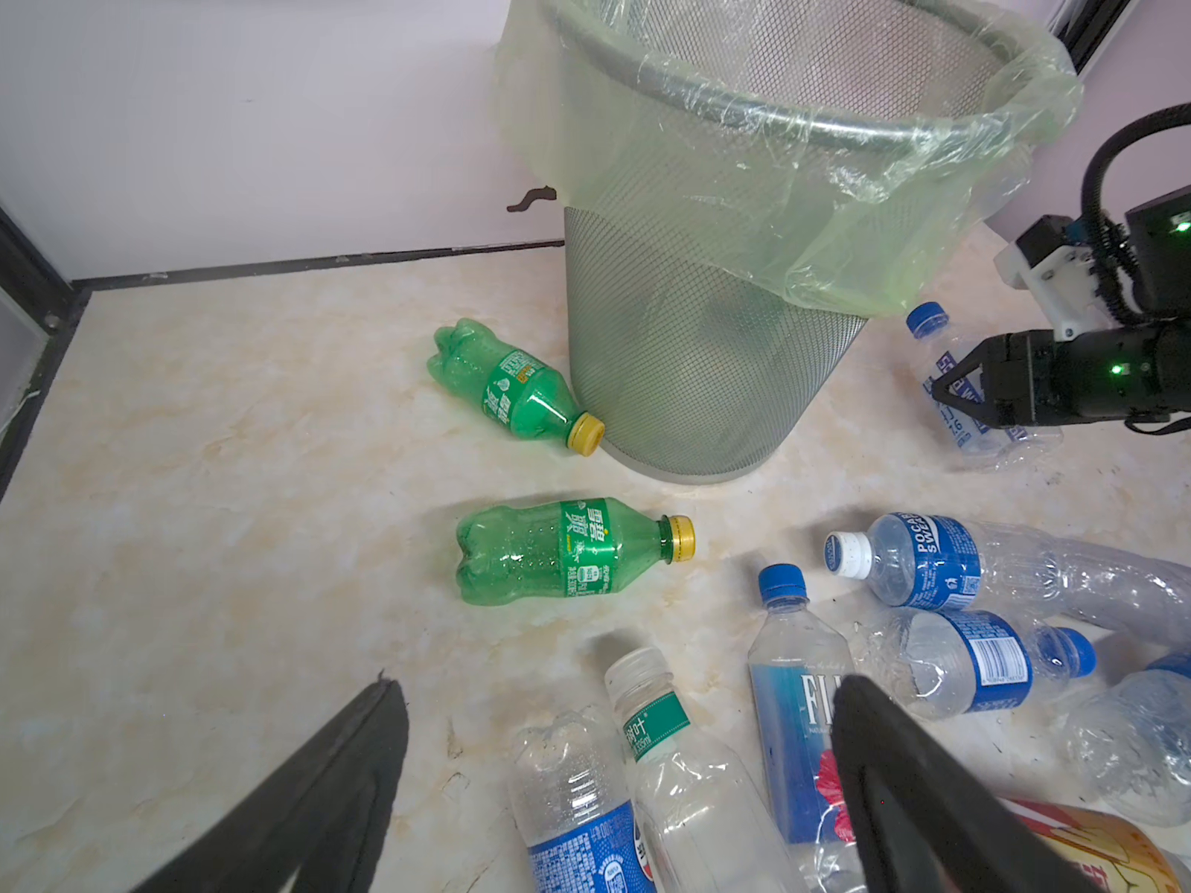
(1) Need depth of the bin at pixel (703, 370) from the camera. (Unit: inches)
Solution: 12.6 inches from the camera.
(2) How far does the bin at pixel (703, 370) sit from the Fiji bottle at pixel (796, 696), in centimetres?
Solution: Straight line: 18.9 centimetres.
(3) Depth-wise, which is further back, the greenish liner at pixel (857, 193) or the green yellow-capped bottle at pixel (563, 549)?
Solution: The green yellow-capped bottle is further.
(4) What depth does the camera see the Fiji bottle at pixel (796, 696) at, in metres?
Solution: The camera is 0.291 metres from the Fiji bottle at pixel (796, 696).
